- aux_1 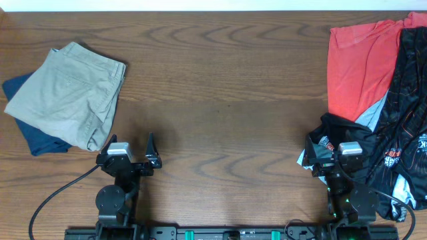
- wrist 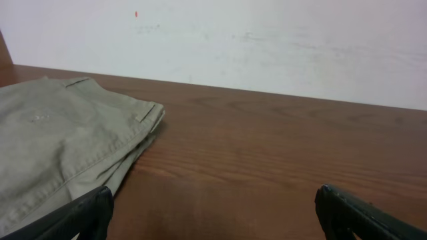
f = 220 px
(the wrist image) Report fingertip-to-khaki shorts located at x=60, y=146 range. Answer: About 24.9 cm.
